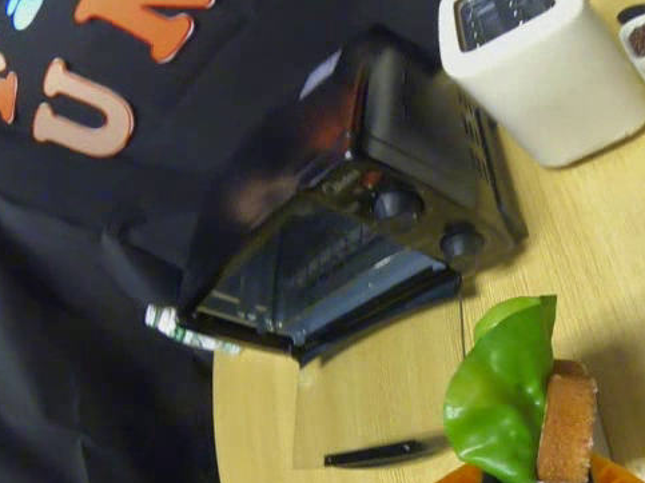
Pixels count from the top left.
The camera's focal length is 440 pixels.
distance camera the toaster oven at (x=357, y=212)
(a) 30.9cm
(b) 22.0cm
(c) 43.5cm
(a)
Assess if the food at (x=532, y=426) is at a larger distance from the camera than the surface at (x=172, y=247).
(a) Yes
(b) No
(b)
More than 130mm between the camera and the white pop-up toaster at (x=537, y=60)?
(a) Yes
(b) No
(a)
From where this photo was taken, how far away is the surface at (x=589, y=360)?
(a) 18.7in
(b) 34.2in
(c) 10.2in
(c)
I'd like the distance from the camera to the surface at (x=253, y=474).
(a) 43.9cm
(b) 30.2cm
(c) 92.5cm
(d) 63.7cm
(d)
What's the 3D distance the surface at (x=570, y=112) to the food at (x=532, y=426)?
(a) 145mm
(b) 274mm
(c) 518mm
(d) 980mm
(b)
